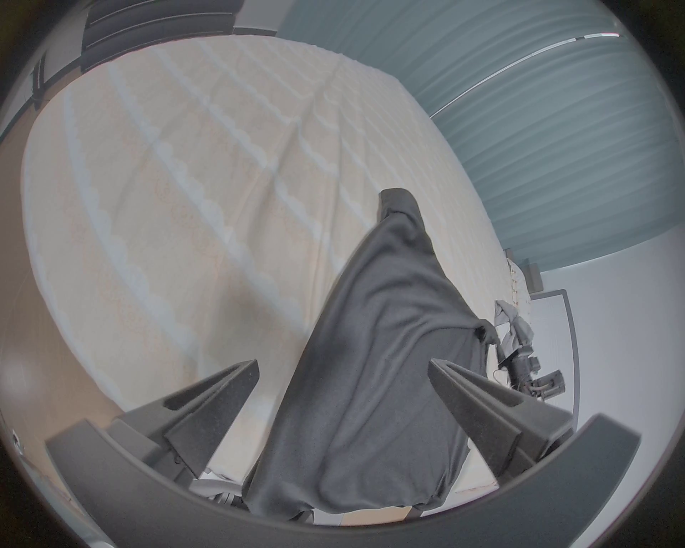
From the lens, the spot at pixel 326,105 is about 243mm away.
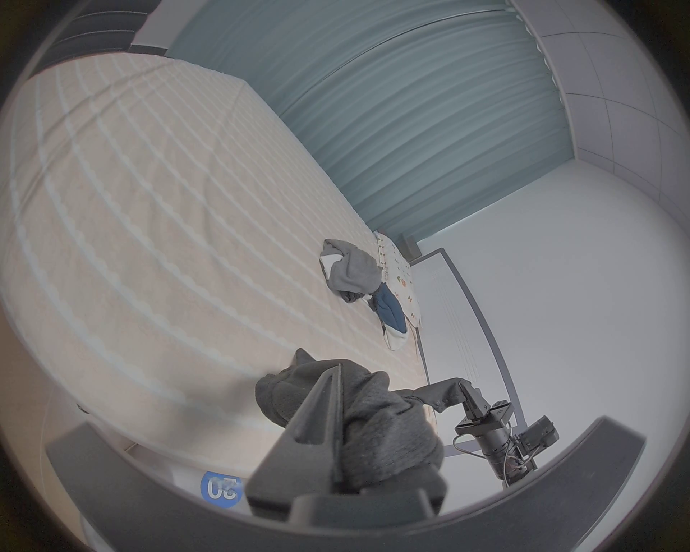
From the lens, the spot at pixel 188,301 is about 224mm away.
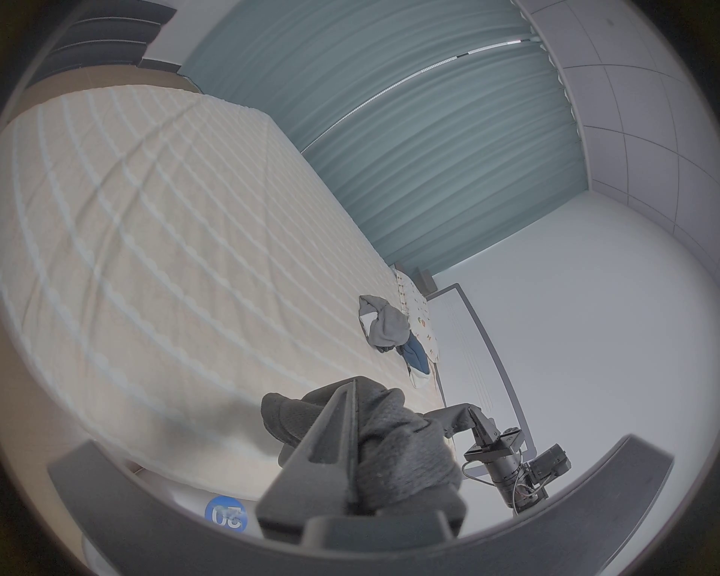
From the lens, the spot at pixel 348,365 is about 523mm away.
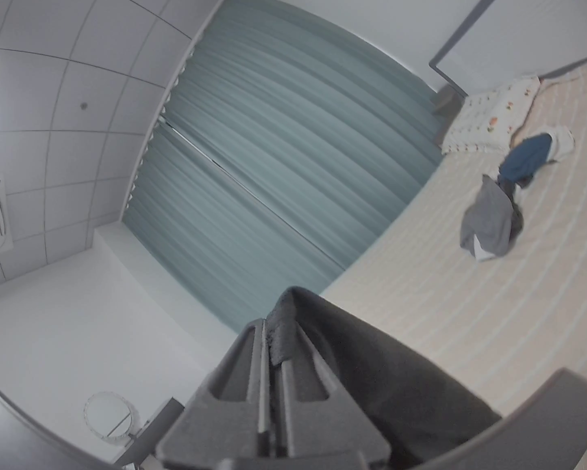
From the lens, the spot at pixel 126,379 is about 1579mm away.
